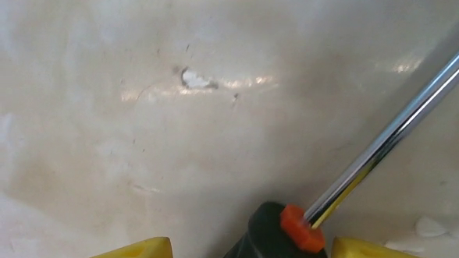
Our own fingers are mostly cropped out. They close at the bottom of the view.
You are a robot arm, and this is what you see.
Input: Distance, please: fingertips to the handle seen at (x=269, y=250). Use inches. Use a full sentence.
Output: The separation between the fingertips and the handle seen at (x=269, y=250) measures 0.5in.
